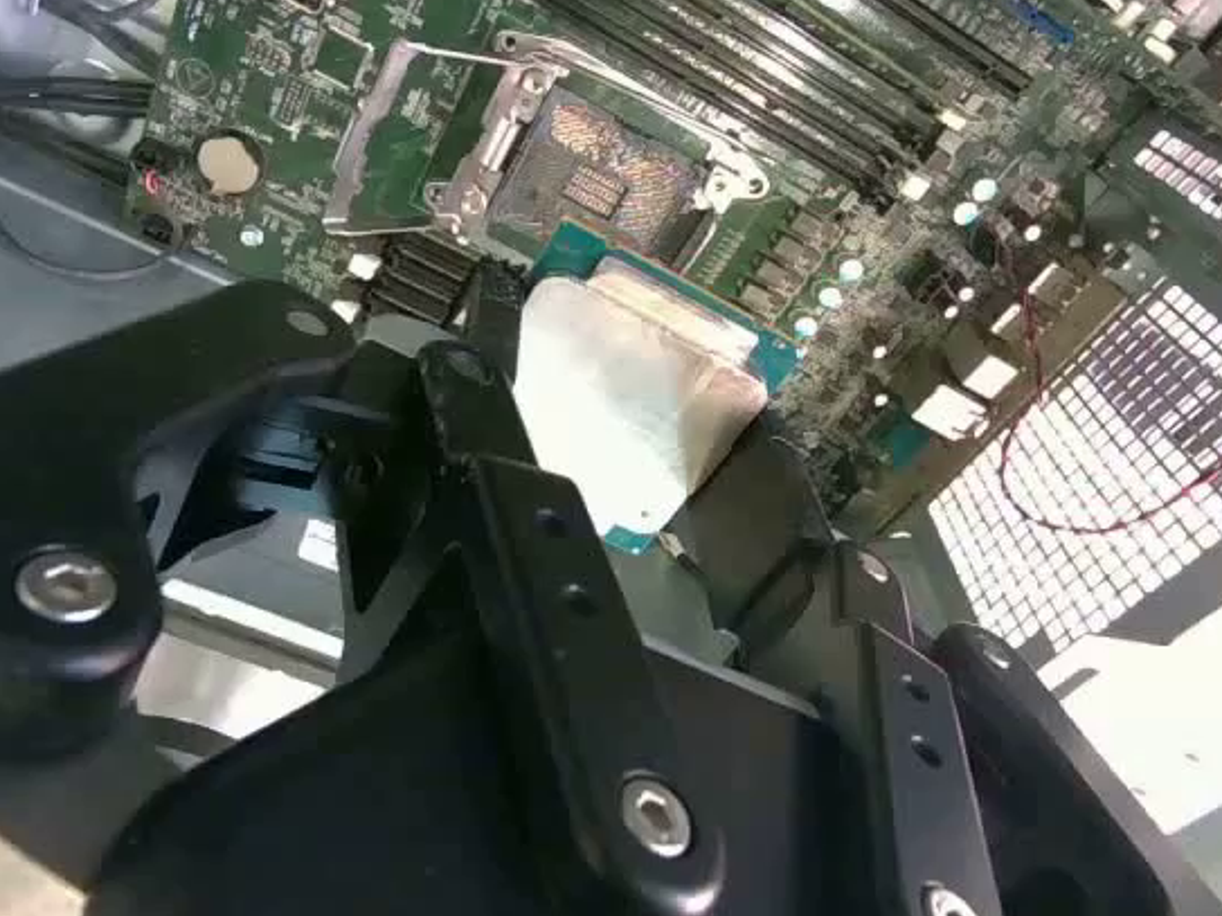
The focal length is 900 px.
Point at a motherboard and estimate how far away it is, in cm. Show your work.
Location: (842, 109)
Opposite edges: (127, 210), (1088, 210)
Apparent size = 1088 − 127 = 961 px
Physical size ≈ 33.6 cm
Distance from the camera = focal length × physical size ÷ apparent size = 900 × 33.6 ÷ 961 = 31.5 cm
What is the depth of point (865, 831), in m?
0.074
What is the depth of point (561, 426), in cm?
14.7
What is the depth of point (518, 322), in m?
0.131
